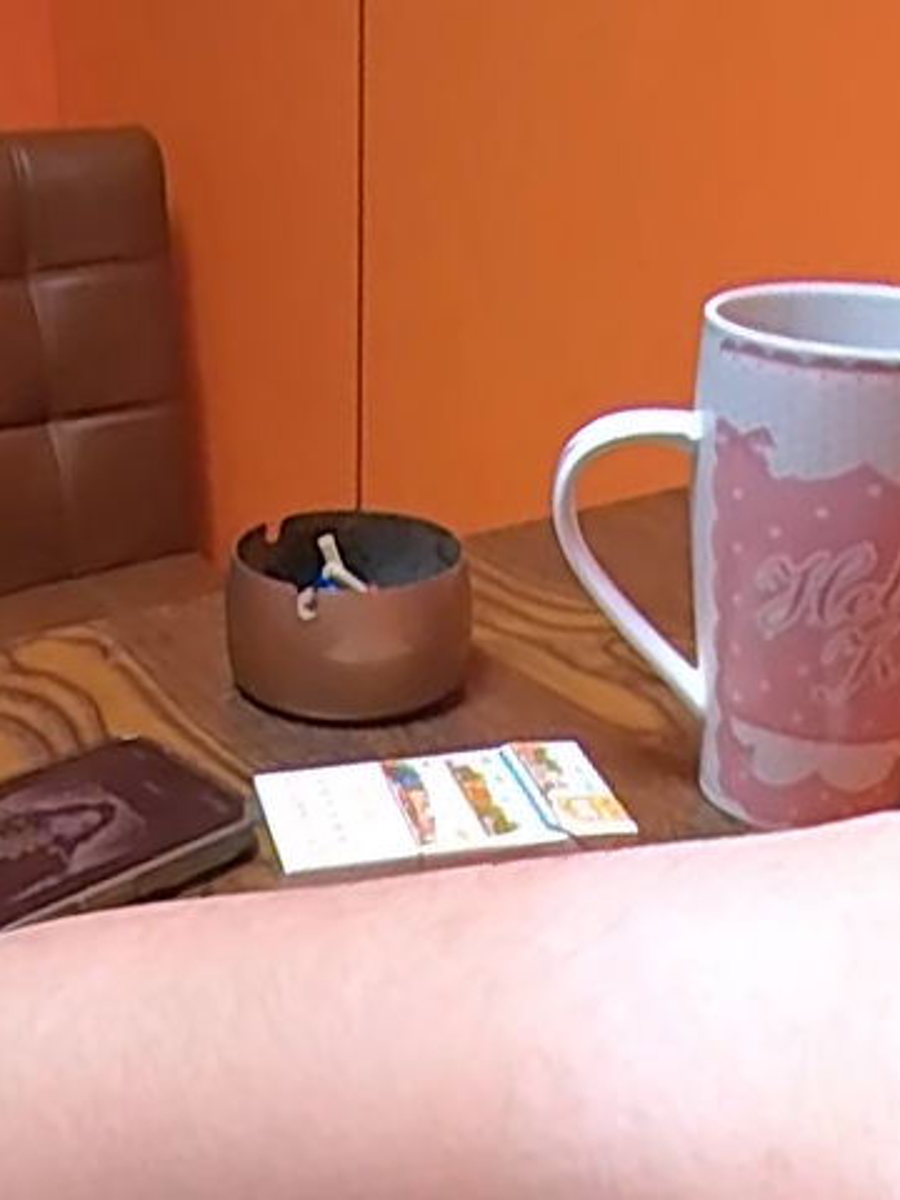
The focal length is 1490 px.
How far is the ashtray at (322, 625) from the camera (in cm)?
54.5
